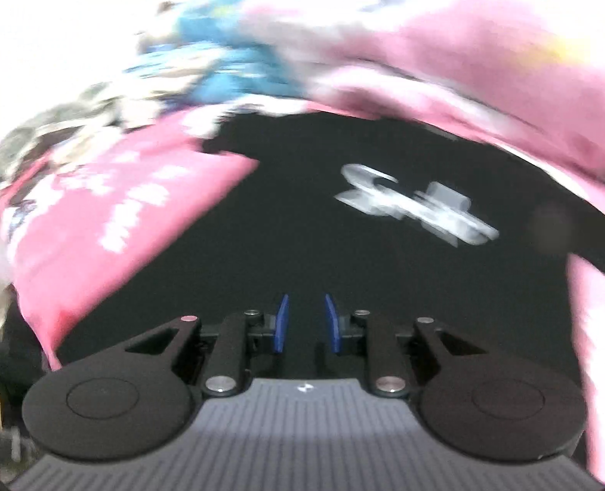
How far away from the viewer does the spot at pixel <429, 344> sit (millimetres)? 71mm
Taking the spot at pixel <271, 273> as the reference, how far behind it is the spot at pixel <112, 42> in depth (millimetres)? 459mm
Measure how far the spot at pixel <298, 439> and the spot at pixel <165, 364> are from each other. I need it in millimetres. 38mm
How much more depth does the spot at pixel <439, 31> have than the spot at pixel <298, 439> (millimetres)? 293mm
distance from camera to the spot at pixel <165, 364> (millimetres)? 62mm
